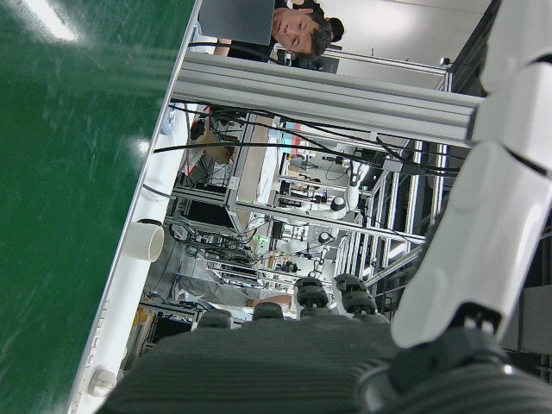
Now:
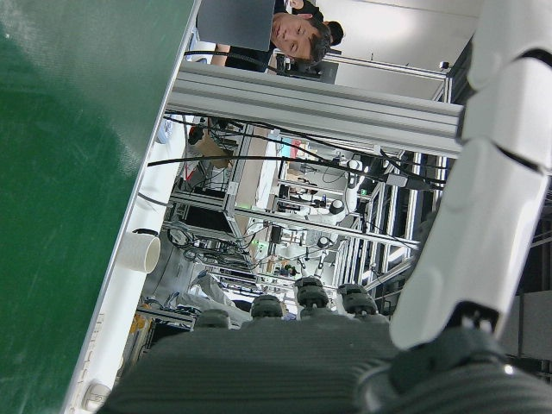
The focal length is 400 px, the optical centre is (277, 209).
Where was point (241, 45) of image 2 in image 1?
[242, 39]
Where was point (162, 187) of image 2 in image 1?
[165, 179]
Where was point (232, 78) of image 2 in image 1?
[235, 68]
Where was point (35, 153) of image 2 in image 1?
[59, 123]
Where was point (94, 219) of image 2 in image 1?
[108, 191]
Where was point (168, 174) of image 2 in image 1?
[171, 166]
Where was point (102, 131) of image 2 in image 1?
[115, 109]
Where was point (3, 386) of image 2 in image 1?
[29, 337]
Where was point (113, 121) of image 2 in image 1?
[125, 100]
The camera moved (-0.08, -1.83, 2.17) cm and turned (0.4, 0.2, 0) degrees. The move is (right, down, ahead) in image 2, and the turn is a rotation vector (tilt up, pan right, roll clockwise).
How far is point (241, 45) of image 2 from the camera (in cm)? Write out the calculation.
Same point in image 1: (242, 39)
Lens distortion: small
Without the rotation = (242, 39) rotated by (-0.4, -0.2, 0) degrees = (241, 42)
Shift in y = 42 - 45 = -3 px, too small to triangulate
Estimated depth ≈ 117.3 cm
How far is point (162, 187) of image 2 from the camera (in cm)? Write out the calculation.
Same point in image 1: (165, 179)
Lens distortion: small
Without the rotation = (165, 179) rotated by (-0.4, -0.2, 0) degrees = (164, 182)
Shift in y = 182 - 187 = -5 px, too small to triangulate
Estimated depth ≈ 119.5 cm
